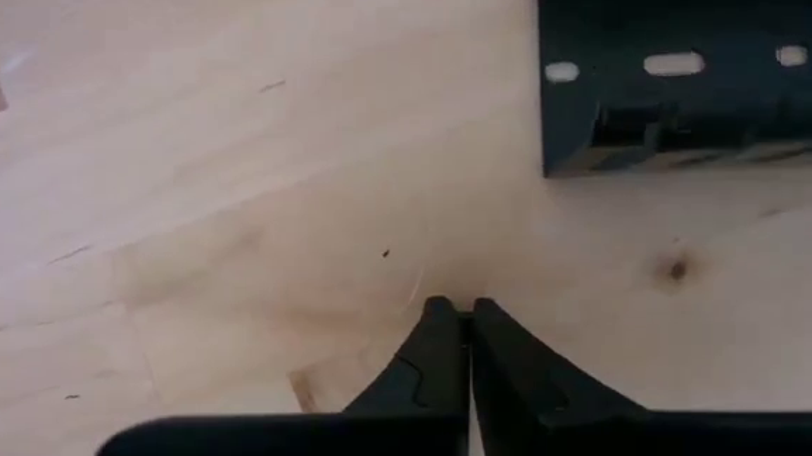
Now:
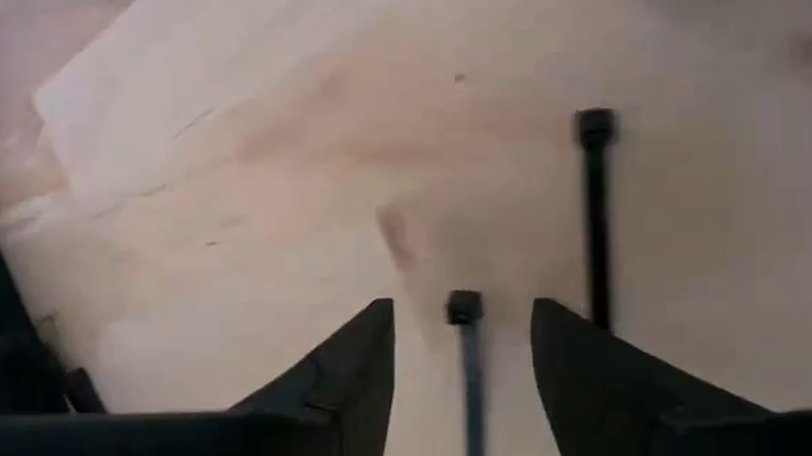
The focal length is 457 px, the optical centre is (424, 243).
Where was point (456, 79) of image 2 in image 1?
[383, 254]
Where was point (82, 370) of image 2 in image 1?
out of view
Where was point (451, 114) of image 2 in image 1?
[374, 287]
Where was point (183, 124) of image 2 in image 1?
[52, 257]
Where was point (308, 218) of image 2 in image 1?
[207, 376]
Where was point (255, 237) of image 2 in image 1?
[135, 392]
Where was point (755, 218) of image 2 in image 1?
hidden
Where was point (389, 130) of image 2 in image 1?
[309, 294]
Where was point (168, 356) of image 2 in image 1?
out of view
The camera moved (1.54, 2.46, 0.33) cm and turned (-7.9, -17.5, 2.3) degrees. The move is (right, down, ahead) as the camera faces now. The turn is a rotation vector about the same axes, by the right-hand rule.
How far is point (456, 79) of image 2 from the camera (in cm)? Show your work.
In image 1: (383, 254)
Lens distortion: small
Without the rotation = (383, 254) rotated by (7.9, 17.5, -2.3) degrees = (524, 189)
Shift in y = 189 - 79 = 110 px
Pixels from centre = 189 - 243 = -54 px
Depth = (focal length * move down - pixels from centre * move ahead) / shift = (457 * 2.46 - (-54) * 0.33) / 110 = (1124.22 - (-17.82)) / 110 = 1142.04 / 110 = 10.4 cm
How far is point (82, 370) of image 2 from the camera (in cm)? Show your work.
In image 1: out of view, so can't triangulate
Depth by eye ~ 17.6 cm
